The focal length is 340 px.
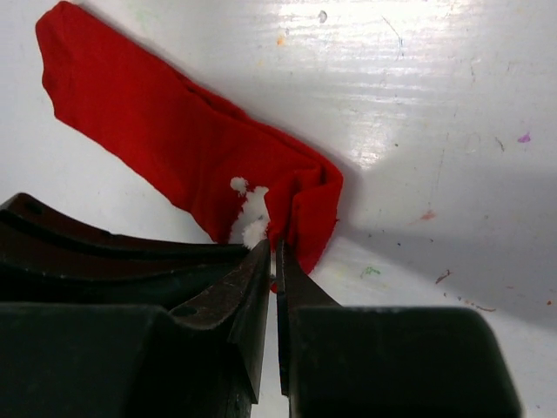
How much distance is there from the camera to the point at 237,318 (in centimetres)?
7.8

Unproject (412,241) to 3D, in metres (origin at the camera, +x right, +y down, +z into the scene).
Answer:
(0.053, 0.014, 0.142)

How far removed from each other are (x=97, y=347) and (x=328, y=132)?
0.127 metres

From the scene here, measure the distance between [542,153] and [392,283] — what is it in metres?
0.078

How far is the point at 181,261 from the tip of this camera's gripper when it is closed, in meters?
0.044

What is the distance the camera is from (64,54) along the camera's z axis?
0.215 m

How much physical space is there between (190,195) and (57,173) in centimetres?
20.0

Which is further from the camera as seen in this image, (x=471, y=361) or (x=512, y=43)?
(x=512, y=43)

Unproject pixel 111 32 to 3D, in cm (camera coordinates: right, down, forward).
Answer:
(-9.8, -9.8, 19.1)

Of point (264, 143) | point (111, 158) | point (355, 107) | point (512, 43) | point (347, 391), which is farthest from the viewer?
point (111, 158)

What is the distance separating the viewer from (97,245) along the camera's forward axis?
0.147 m

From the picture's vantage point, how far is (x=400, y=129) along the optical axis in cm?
12.8

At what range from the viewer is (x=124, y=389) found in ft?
0.108

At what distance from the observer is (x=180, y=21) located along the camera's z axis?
0.550ft

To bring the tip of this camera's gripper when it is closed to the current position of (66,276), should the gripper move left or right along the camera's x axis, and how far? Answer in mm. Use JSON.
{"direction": "left", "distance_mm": 75}

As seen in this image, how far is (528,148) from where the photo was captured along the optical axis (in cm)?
10.7

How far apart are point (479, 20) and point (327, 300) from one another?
95 millimetres

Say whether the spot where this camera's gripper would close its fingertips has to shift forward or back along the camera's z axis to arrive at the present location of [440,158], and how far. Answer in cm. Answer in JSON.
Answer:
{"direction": "back", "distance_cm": 2.6}

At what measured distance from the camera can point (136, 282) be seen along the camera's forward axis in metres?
0.140

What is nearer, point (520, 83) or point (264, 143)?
point (520, 83)

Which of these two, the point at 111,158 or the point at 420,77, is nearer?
the point at 420,77

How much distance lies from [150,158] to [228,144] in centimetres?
6.7

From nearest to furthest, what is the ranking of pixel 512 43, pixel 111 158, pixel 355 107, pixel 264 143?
pixel 512 43 < pixel 355 107 < pixel 264 143 < pixel 111 158

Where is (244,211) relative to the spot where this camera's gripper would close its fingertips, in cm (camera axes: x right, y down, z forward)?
(-1.6, -1.6, 3.0)

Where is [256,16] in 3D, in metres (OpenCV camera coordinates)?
(-0.012, -0.081, 0.144)

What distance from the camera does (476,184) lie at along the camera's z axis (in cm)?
12.0

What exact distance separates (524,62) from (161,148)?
0.173 m
